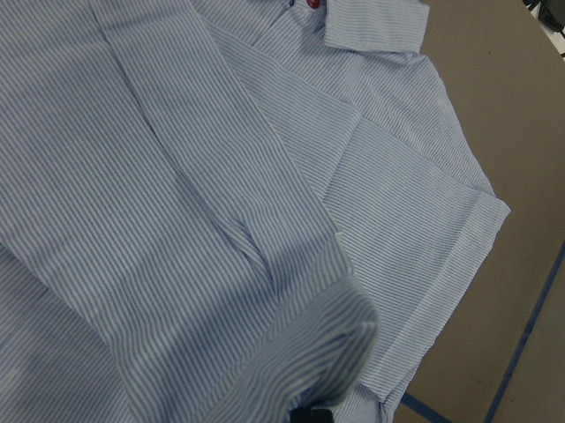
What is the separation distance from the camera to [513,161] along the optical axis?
412 mm

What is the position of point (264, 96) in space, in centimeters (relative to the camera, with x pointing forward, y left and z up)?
(29.4, 1.3, 8.4)

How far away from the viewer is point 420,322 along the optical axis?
0.344 metres

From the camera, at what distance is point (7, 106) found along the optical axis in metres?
0.226

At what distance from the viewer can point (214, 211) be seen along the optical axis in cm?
26.9

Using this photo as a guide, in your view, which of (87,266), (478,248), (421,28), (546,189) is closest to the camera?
(87,266)

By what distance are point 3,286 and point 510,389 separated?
45.0 centimetres

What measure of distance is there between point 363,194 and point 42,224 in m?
0.222

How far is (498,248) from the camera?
0.404 m

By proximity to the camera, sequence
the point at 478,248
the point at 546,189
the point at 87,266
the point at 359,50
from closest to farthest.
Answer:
the point at 87,266 < the point at 359,50 < the point at 478,248 < the point at 546,189

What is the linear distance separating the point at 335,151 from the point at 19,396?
25.7 cm

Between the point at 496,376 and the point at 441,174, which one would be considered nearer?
the point at 441,174

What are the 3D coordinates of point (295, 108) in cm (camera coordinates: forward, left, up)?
(30.5, -0.9, 7.8)

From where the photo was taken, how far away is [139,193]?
10.06 inches

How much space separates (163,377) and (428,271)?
0.227m

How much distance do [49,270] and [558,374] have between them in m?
0.506

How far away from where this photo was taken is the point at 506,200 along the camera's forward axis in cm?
40.9

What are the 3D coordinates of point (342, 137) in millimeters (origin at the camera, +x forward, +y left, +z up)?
(317, -46, 59)

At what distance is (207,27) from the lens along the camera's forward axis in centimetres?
27.7

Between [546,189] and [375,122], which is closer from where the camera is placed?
[375,122]

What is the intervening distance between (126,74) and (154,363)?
0.575 feet

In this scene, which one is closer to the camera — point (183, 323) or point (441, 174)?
point (183, 323)

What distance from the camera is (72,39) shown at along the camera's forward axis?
241 mm
